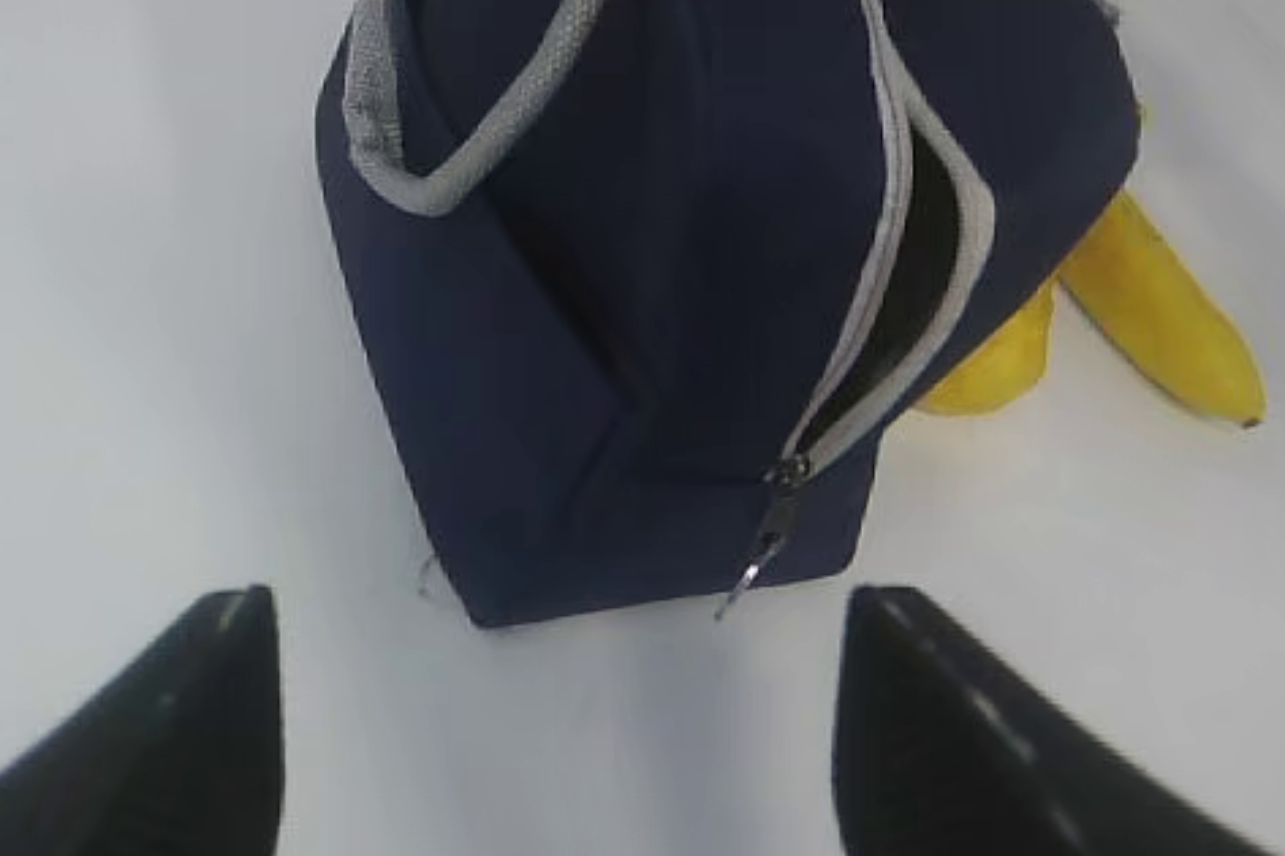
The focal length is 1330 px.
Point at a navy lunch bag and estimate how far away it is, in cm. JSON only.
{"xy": [721, 107], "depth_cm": 27.9}
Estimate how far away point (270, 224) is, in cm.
49.7
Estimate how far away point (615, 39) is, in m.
0.31
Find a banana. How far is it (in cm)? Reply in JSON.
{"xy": [1131, 283], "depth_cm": 55.8}
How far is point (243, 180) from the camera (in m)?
0.51
